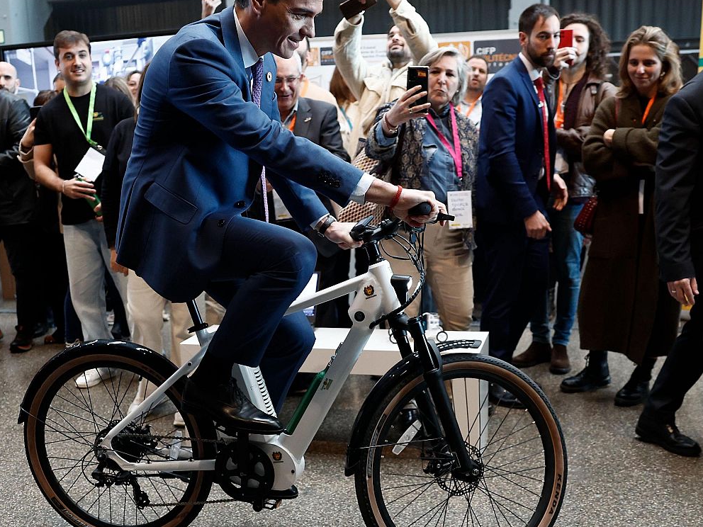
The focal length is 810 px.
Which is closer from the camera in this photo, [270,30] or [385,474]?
[270,30]

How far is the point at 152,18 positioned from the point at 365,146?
34.2 ft

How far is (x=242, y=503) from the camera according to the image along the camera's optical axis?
2.67 m

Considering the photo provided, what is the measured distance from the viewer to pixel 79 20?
12.6m

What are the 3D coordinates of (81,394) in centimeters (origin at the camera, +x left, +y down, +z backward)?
(92, 45, -277)

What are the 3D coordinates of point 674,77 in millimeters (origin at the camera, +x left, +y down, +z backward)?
(-1317, -759, -3318)

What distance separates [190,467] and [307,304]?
58 cm

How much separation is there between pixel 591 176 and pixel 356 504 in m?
1.74

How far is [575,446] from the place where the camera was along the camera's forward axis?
312 centimetres

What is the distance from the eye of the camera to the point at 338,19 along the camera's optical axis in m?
11.8

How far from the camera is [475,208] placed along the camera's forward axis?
3.59 m

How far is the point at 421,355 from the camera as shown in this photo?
2018 mm

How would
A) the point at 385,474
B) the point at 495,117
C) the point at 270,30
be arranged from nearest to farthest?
the point at 270,30, the point at 385,474, the point at 495,117

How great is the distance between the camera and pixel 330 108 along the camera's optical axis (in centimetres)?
356

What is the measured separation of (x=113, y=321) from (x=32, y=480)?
2.74 metres

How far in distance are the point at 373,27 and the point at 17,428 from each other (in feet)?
30.7

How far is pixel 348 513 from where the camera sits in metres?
2.59

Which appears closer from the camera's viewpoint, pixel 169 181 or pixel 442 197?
pixel 169 181

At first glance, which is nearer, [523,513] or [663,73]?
[523,513]

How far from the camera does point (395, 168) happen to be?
3352 mm

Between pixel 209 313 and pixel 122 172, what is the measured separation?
2.47 ft

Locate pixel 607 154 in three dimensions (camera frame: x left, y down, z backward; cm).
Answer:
(-106, -45, -338)

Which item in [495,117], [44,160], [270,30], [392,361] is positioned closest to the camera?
[270,30]
